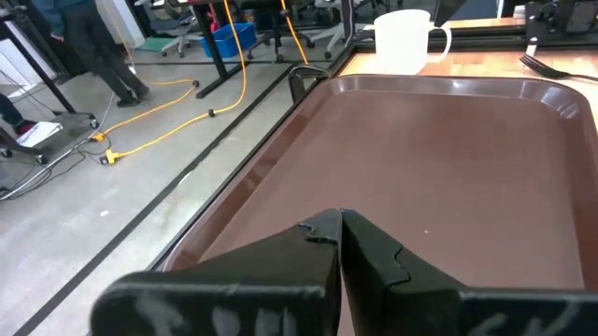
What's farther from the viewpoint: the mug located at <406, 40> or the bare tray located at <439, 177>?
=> mug
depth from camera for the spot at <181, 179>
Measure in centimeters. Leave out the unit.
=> 181.9
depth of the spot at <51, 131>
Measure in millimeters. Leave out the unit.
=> 2526
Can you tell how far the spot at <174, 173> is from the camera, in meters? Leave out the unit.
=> 1.888
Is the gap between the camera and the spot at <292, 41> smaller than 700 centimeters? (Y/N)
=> Y
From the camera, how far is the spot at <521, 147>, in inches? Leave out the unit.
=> 13.5
